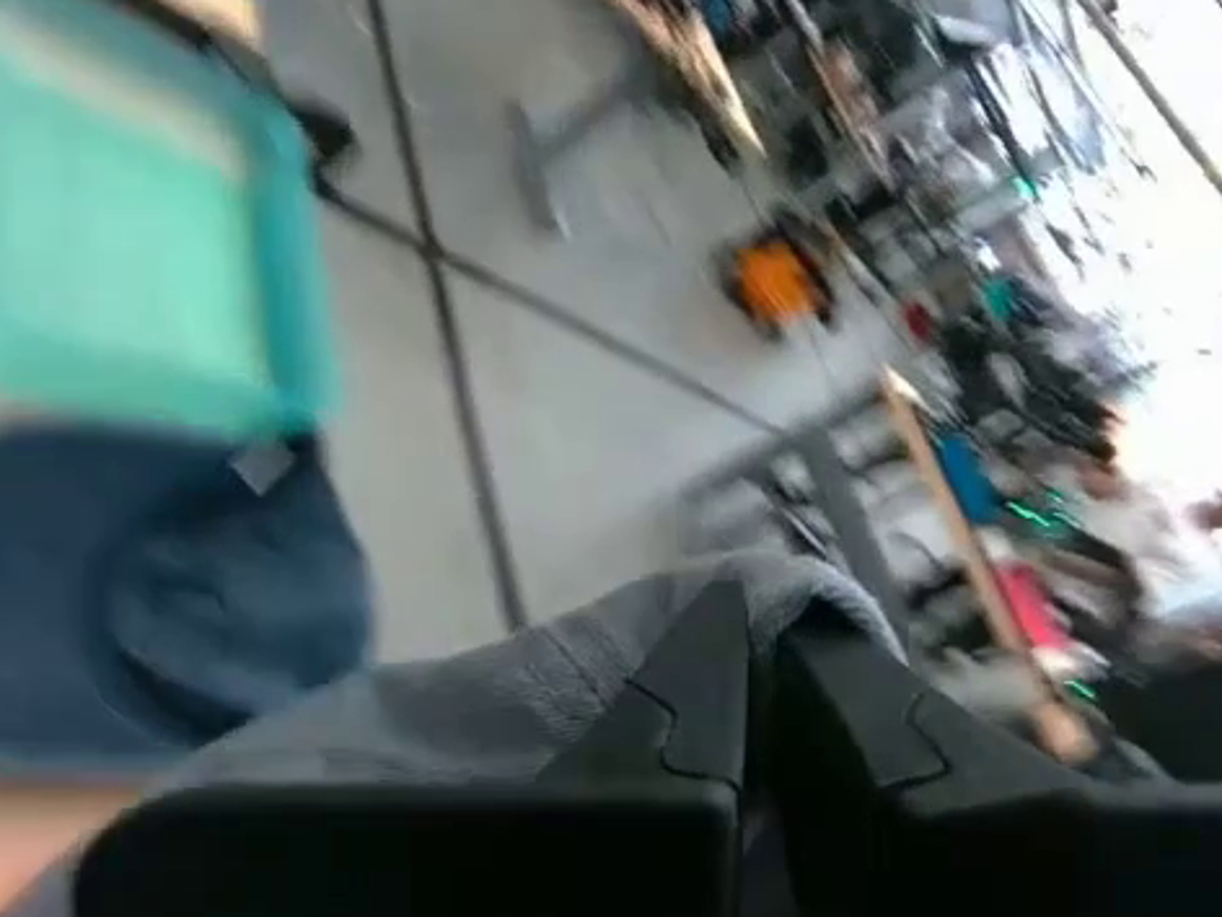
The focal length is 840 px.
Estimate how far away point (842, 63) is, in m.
5.58
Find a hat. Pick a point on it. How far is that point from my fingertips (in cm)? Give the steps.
Where the fingertips would meet: pixel (745, 614), depth ≈ 10.9 cm
Hat: pixel (117, 599), depth ≈ 40.4 cm
Ahead = object depth − fingertip depth = 40.4 − 10.9 = 29.5 cm
Right of the fingertips ≈ -27.6 cm
Down from the fingertips ≈ 4.4 cm
Total distance = √(ahead² + right² + down²) = √(29.5² + (-27.6)² + 4.4²) = 40.6 cm
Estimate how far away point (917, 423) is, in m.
2.58
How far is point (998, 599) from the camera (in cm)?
239.9
